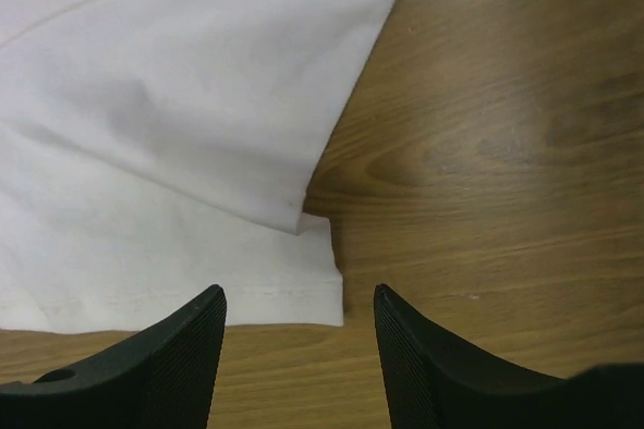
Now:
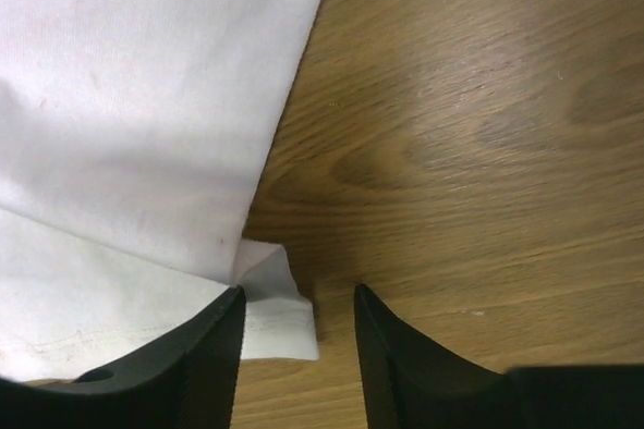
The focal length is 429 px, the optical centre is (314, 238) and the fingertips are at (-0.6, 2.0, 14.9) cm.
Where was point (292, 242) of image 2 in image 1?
[332, 223]
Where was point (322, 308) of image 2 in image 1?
[349, 283]
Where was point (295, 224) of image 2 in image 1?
[336, 210]
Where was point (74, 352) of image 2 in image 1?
[141, 306]
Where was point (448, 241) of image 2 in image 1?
[452, 232]
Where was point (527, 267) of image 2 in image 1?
[514, 259]
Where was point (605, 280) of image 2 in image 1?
[576, 275]
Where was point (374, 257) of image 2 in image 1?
[394, 241]
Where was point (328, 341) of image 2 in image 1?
[350, 314]
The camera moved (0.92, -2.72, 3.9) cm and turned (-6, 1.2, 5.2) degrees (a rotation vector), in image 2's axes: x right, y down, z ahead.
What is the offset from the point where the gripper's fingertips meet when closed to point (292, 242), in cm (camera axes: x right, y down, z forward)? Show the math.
Match in image 1: (332, 223)
Lens distortion: small
Corrected for the turn = (332, 223) rotated by (6, -1.2, -5.2) degrees = (320, 177)
Parallax in y = 177 - 242 = -65 px
Pixels from centre = 177 - 238 = -61 px
Depth = (focal length * move down - pixels from centre * move ahead) / parallax = (429 * (-2.72) - (-61) * 3.9) / (-65) = (-1166.88 - (-237.9)) / (-65) = -928.98 / (-65) = 14.3 cm
Right of the camera = (x - centre x) * depth / focal length = (292 - 314) * 14.3 / 429 = -0.7 cm
Down from the camera = (y - centre y) * depth / focal length = (242 - 238) * 14.3 / 429 = 0.1 cm
Offset = (right, down, depth) - fingertips = (-0.7, 0.1, 14.3) - (-0.6, 2.0, 14.9) = (-0.1, -1.9, -0.6) cm
Would the fingertips close on that exact spot? maybe
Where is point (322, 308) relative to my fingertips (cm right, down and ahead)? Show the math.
Match in image 1: (349, 283)
Lens distortion: small
Corrected for the turn = (349, 283) rotated by (6, -1.2, -5.2) degrees = (342, 235)
Parallax in y = 235 - 308 = -73 px
Pixels from centre = 235 - 238 = -3 px
Depth = (focal length * move down - pixels from centre * move ahead) / parallax = (429 * (-2.72) - (-3) * 3.9) / (-73) = (-1166.88 - (-11.7)) / (-73) = -1155.18 / (-73) = 15.8 cm
Right of the camera = (x - centre x) * depth / focal length = (322 - 314) * 15.8 / 429 = 0.3 cm
Down from the camera = (y - centre y) * depth / focal length = (308 - 238) * 15.8 / 429 = 2.6 cm
Offset = (right, down, depth) - fingertips = (0.3, 2.6, 15.8) - (-0.6, 2.0, 14.9) = (0.9, 0.6, 0.9) cm
Would the fingertips close on that exact spot? maybe
